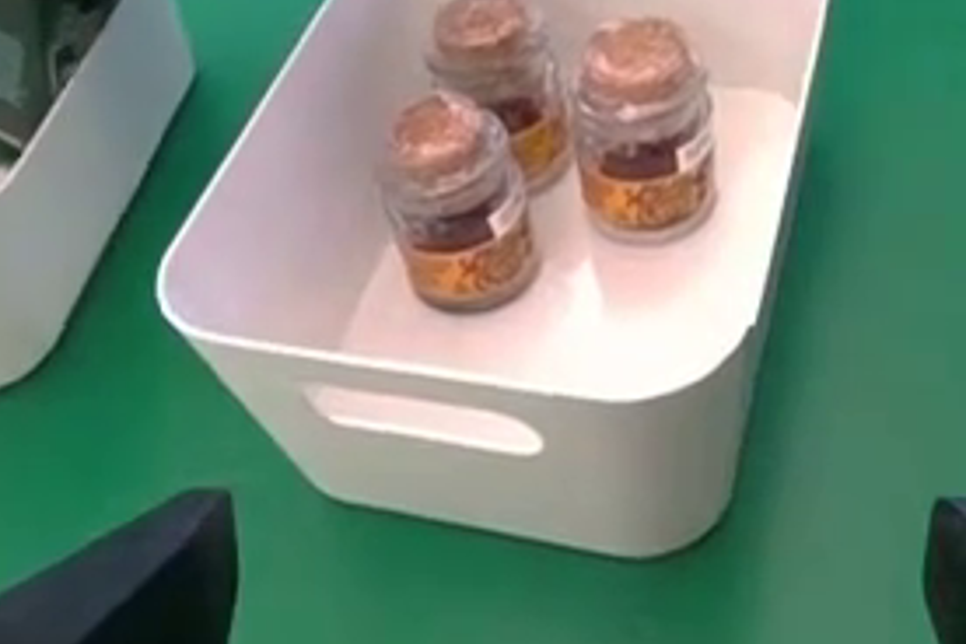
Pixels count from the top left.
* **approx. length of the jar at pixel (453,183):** 2.5 inches.
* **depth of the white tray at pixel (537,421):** 9.5 inches.
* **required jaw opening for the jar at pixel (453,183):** 1.5 inches.
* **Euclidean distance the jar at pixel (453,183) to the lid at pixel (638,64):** 2.4 inches.
